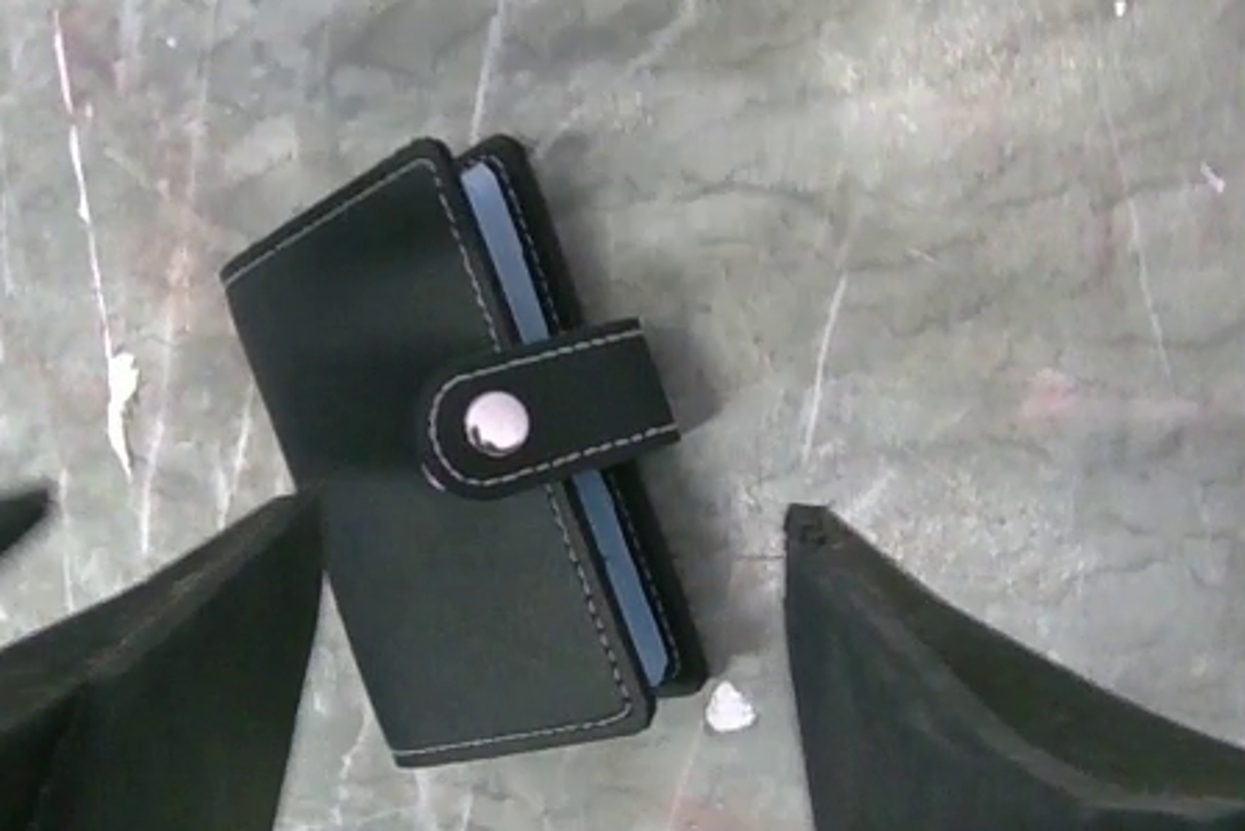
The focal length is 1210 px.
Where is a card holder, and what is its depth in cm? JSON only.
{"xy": [468, 409], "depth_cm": 18.2}
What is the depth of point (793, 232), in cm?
18.8
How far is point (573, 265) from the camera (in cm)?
21.4
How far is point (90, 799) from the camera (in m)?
0.08
